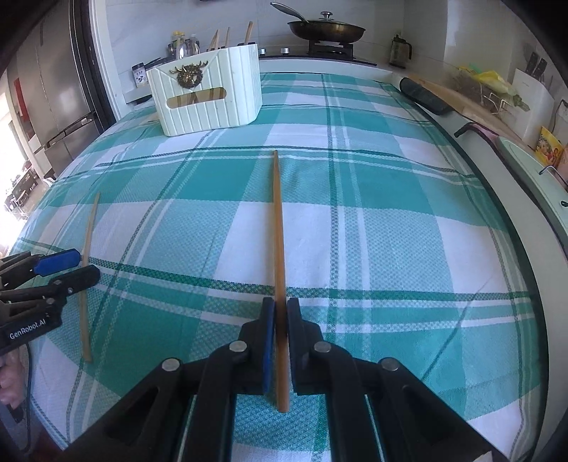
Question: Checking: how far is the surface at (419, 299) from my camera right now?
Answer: 12.5 cm

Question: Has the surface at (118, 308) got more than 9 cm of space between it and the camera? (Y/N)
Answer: Y

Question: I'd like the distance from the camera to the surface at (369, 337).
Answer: 11.5 cm

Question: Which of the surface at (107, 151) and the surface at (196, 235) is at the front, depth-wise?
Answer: the surface at (196, 235)

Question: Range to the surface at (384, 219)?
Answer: 16.8 cm

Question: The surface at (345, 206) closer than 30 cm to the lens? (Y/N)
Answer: Y

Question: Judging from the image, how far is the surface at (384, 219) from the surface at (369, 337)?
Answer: 10.0 cm

